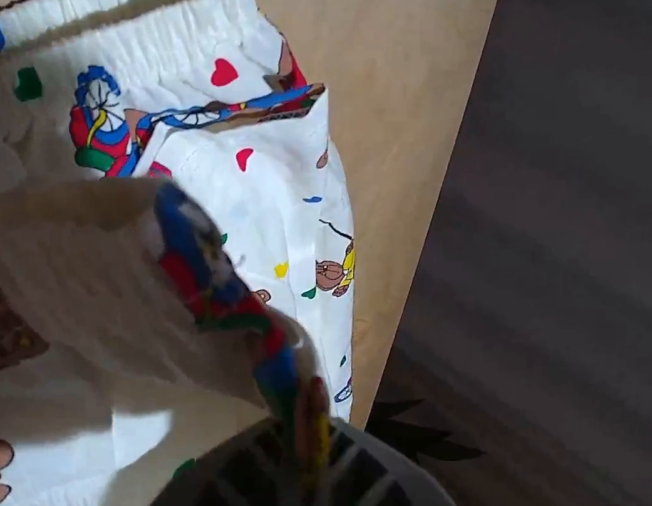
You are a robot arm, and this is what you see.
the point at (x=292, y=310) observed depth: 30.4 centimetres.
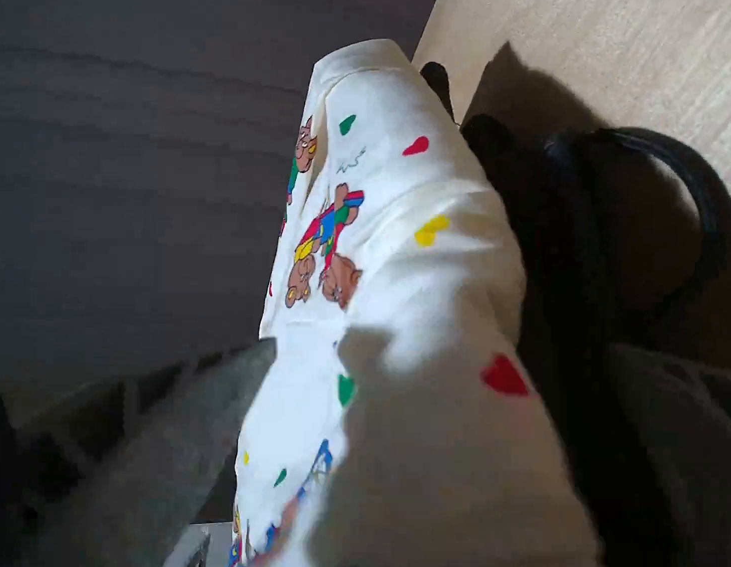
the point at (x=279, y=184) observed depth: 116.2 centimetres.
